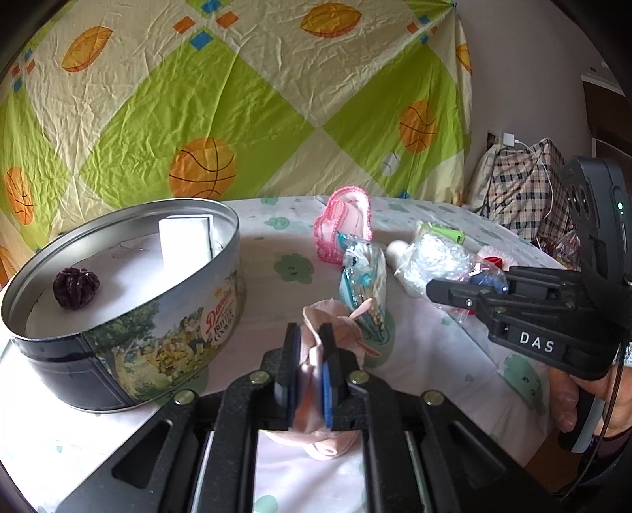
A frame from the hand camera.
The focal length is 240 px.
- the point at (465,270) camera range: 15 cm
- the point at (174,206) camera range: 27 cm
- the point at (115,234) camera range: 26 cm
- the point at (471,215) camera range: 57 cm
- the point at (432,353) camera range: 16 cm
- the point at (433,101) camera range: 49 cm
